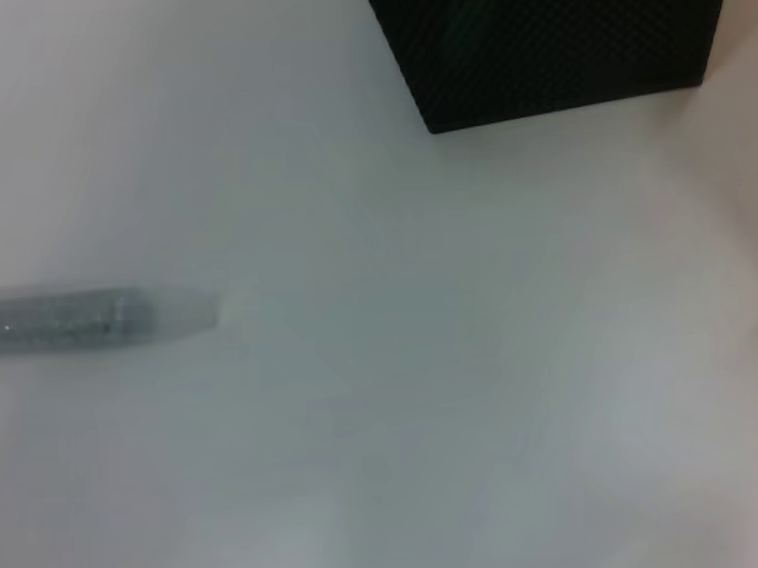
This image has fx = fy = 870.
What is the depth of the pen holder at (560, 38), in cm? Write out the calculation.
True size: about 7.5 cm
Opposite edges: (393, 53), (709, 53)
Size in pixels = 709 - 393 = 316 px
Distance = focal length * true size / size in pixels = 870 * 7.5 / 316 = 20.6 cm
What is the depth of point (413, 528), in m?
0.218
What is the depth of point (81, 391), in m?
0.243
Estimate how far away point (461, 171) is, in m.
0.235
